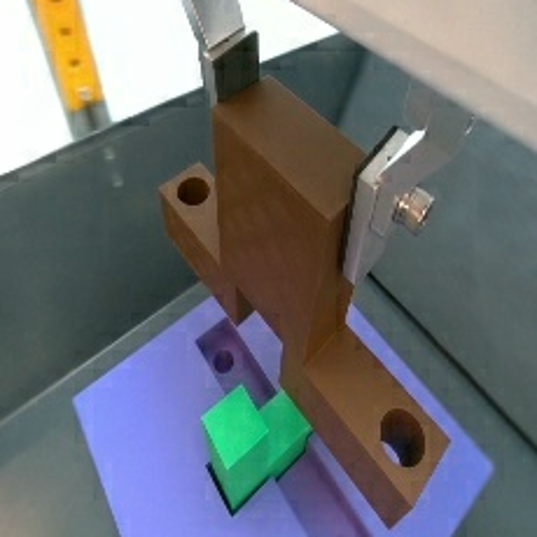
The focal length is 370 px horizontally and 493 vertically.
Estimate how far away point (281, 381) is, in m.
0.193
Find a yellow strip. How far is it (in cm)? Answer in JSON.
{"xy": [66, 43], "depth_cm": 30.4}
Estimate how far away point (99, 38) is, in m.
0.335
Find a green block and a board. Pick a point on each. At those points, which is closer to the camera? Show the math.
Green block: pixel (246, 433), depth: about 21.9 cm
Board: pixel (145, 454), depth: about 26.3 cm
Depths: 21.9 < 26.3
Closer to the camera: green block
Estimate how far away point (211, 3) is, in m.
0.129
